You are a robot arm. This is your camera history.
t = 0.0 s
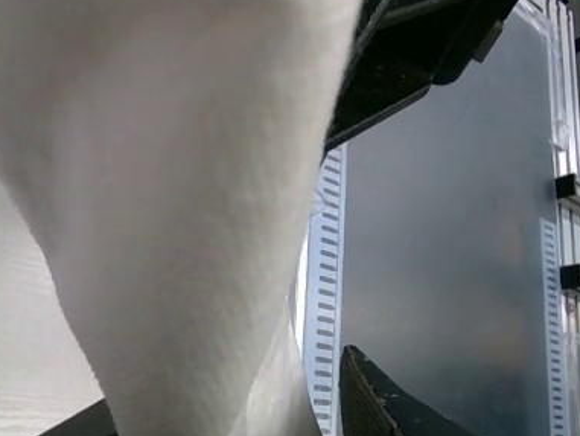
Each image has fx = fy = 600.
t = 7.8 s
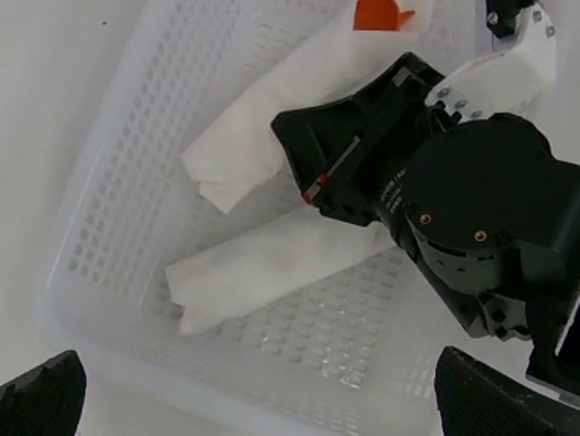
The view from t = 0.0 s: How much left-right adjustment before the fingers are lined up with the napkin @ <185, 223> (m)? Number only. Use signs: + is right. -0.004
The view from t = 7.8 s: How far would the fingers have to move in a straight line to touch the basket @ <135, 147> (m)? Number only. 0.281
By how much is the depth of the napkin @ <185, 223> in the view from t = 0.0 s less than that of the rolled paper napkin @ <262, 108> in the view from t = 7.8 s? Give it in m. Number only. 0.356
